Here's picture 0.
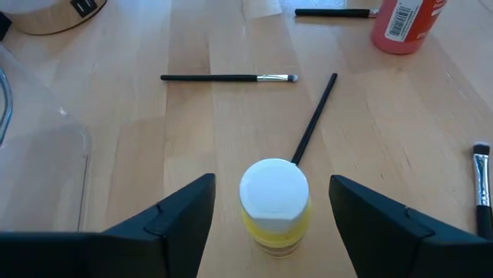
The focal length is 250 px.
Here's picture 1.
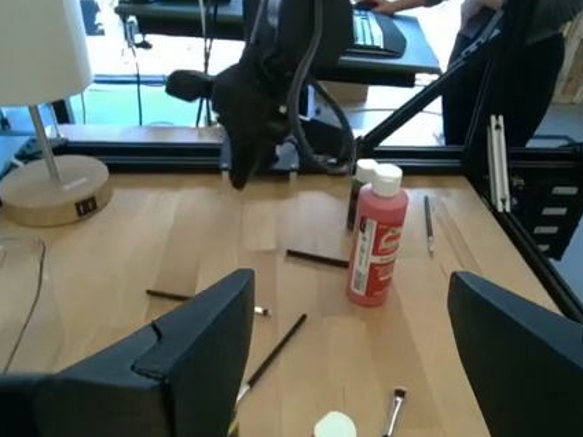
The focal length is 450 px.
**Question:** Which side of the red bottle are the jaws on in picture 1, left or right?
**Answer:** left

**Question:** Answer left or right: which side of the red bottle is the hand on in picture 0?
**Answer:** left

